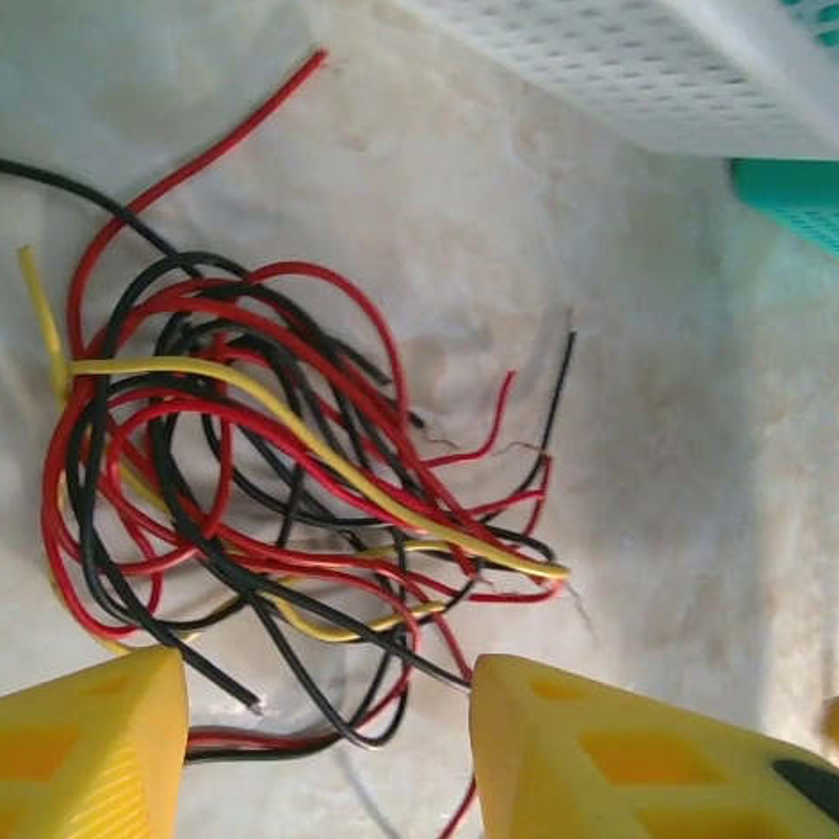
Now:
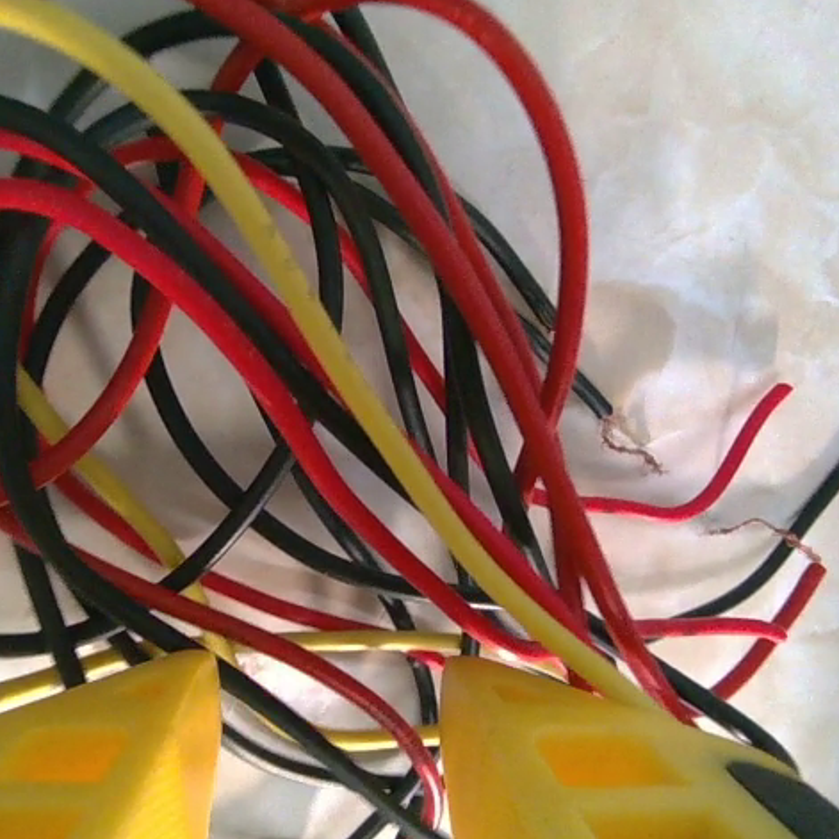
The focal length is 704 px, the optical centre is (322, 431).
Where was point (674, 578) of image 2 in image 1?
[486, 480]
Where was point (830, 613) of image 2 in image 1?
[575, 473]
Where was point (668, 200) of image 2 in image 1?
[420, 290]
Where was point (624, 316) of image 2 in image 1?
[417, 354]
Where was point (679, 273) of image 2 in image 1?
[436, 324]
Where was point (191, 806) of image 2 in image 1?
on the gripper
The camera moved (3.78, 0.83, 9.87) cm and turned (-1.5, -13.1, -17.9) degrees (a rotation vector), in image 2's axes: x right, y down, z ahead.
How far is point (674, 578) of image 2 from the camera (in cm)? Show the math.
In image 1: (486, 480)
Lens distortion: small
With the camera's turn undone = (486, 480) rotated by (1.5, 13.1, 17.9) degrees = (642, 543)
Parallax in y = 543 - 578 = -35 px
Pixels from centre = 543 - 431 = 112 px
Depth = (focal length * move down - pixels from centre * move ahead) / parallax = (704 * 0.83 - 112 * 9.87) / (-35) = (584.32 - 1105.44) / (-35) = -521.12 / (-35) = 14.9 cm
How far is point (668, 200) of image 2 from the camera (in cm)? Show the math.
In image 1: (420, 290)
Lens distortion: small
With the camera's turn undone = (420, 290) rotated by (1.5, 13.1, 17.9) degrees = (637, 327)
Parallax in y = 327 - 200 = 127 px
Pixels from centre = 327 - 431 = -104 px
Depth = (focal length * move down - pixels from centre * move ahead) / parallax = (704 * 0.83 - (-104) * 9.87) / 127 = (584.32 - (-1026.48)) / 127 = 1610.8 / 127 = 12.7 cm
